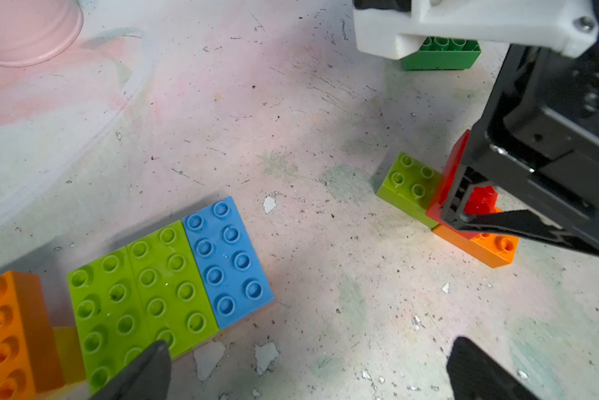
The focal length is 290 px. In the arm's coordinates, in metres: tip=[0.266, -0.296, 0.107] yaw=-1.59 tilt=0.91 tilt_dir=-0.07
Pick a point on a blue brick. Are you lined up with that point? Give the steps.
Blue brick: pixel (238, 288)
Where the gripper would land if lowered straight down: (300, 333)
Gap right in the image ≈ -0.035 m
Gap up in the image ≈ 0.022 m
Image right, in the arm's axes = (cos(yaw), sin(yaw)) = (cos(-1.59), sin(-1.59)) = (-0.019, -1.000)
Image up, in the arm's axes = (-sin(yaw), cos(yaw)) = (1.000, -0.019)
Move = gap right * image right + gap up * image up = -0.035 * (-0.019, -1.000) + 0.022 * (1.000, -0.019) = (0.023, 0.035) m
Target = tip + move = (0.266, -0.296) + (0.023, 0.035) = (0.289, -0.261) m
Distance to move = sqrt(0.023^2 + 0.035^2) = 0.042 m
Lined up (within 0.02 m)? 0.042 >= 0.02, so no
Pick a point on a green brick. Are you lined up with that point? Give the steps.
Green brick: pixel (411, 182)
Where the gripper would land if lowered straight down: (300, 333)
Gap right in the image ≈ 0.077 m
Gap up in the image ≈ 0.090 m
Image right, in the arm's axes = (cos(yaw), sin(yaw)) = (cos(-1.59), sin(-1.59)) = (-0.019, -1.000)
Image up, in the arm's axes = (-sin(yaw), cos(yaw)) = (1.000, -0.019)
Move = gap right * image right + gap up * image up = 0.077 * (-0.019, -1.000) + 0.090 * (1.000, -0.019) = (0.089, -0.079) m
Target = tip + move = (0.266, -0.296) + (0.089, -0.079) = (0.355, -0.375) m
Distance to move = sqrt(0.089^2 + (-0.079)^2) = 0.119 m
Lined up (within 0.02 m)? 0.119 >= 0.02, so no
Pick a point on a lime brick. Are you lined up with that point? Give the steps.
Lime brick: pixel (113, 333)
Where the gripper would land if lowered straight down: (300, 333)
Gap right in the image ≈ -0.097 m
Gap up in the image ≈ 0.002 m
Image right, in the arm's axes = (cos(yaw), sin(yaw)) = (cos(-1.59), sin(-1.59)) = (-0.019, -1.000)
Image up, in the arm's axes = (-sin(yaw), cos(yaw)) = (1.000, -0.019)
Move = gap right * image right + gap up * image up = -0.097 * (-0.019, -1.000) + 0.002 * (1.000, -0.019) = (0.004, 0.097) m
Target = tip + move = (0.266, -0.296) + (0.004, 0.097) = (0.270, -0.199) m
Distance to move = sqrt(0.004^2 + 0.097^2) = 0.097 m
Lined up (within 0.02 m)? 0.097 >= 0.02, so no
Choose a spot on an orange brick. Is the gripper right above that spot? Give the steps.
Orange brick: pixel (2, 349)
Where the gripper would land if lowered straight down: (300, 333)
Gap right in the image ≈ -0.149 m
Gap up in the image ≈ -0.004 m
Image right, in the arm's axes = (cos(yaw), sin(yaw)) = (cos(-1.59), sin(-1.59)) = (-0.019, -1.000)
Image up, in the arm's axes = (-sin(yaw), cos(yaw)) = (1.000, -0.019)
Move = gap right * image right + gap up * image up = -0.149 * (-0.019, -1.000) + (-0.004) * (1.000, -0.019) = (-0.001, 0.149) m
Target = tip + move = (0.266, -0.296) + (-0.001, 0.149) = (0.265, -0.147) m
Distance to move = sqrt((-0.001)^2 + 0.149^2) = 0.149 m
Lined up (within 0.02 m)? 0.149 >= 0.02, so no
